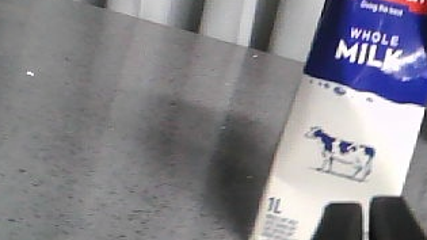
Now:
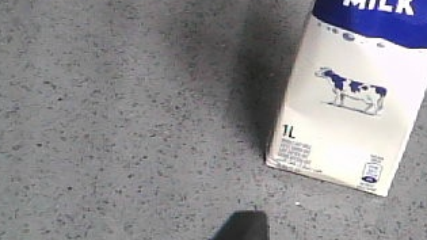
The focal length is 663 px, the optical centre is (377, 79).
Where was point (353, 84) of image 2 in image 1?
[342, 145]
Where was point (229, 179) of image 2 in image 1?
out of view
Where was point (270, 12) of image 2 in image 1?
[245, 130]
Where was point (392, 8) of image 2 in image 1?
[380, 63]
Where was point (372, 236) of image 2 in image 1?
out of view
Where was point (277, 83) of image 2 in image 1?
[255, 183]
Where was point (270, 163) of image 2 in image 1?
out of view
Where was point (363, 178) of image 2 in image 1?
out of view
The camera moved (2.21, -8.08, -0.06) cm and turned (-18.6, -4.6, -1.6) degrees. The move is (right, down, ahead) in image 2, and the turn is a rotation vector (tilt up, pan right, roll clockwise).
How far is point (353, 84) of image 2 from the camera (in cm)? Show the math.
Match in image 1: (342, 145)
Lens distortion: small
Corrected for the turn = (342, 145) rotated by (18.6, 4.6, 1.6) degrees = (397, -73)
Shift in y = -73 - 84 = -157 px
Pixels from centre = -73 - 79 = -152 px
Depth = (focal length · move down - pixels from centre · move ahead) / shift = (663 · (-8.08) - (-152) · (-0.06)) / (-157) = (-5357.04 - 9.12) / (-157) = -5366.16 / (-157) = 34.2 cm
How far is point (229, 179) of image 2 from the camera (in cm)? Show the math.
Match in image 1: out of view, so can't triangulate
Depth by eye ≈ 36.5 cm
